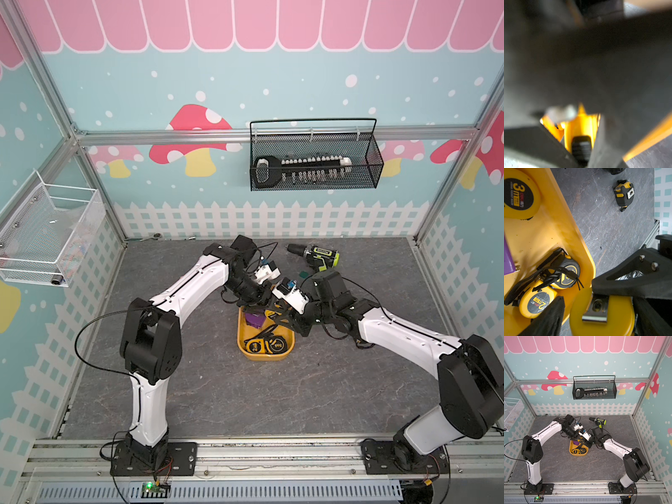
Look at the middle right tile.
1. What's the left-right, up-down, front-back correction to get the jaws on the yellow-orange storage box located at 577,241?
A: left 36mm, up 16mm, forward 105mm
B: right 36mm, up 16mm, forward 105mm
A
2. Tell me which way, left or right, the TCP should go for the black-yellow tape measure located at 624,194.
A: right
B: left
A
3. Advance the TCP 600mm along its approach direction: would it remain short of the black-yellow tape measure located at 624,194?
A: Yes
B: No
B
